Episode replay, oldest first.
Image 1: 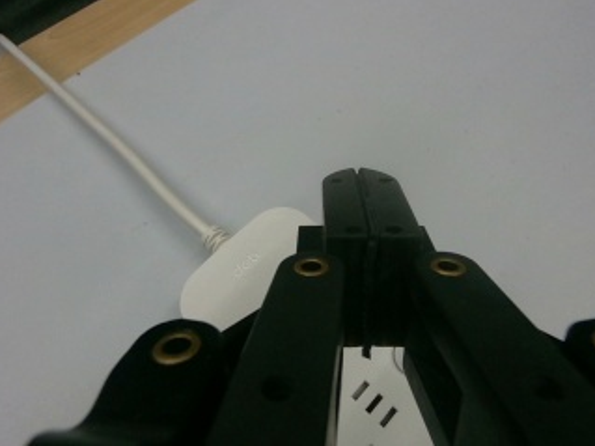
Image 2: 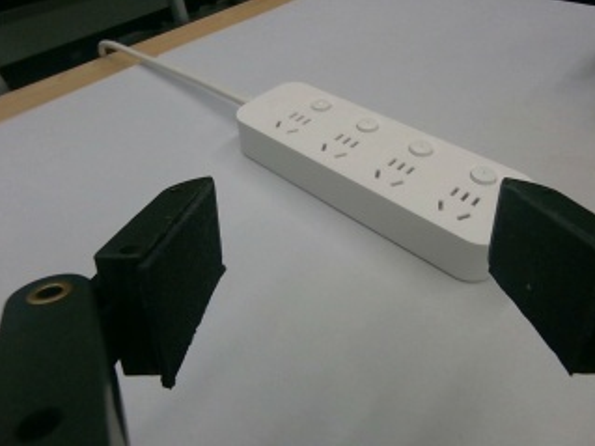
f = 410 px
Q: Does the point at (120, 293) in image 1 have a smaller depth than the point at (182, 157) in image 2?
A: Yes.
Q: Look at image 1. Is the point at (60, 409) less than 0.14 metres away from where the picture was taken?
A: No.
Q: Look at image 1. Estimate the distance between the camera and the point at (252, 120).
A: About 0.256 metres.
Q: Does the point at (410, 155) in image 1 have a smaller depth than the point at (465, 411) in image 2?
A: No.
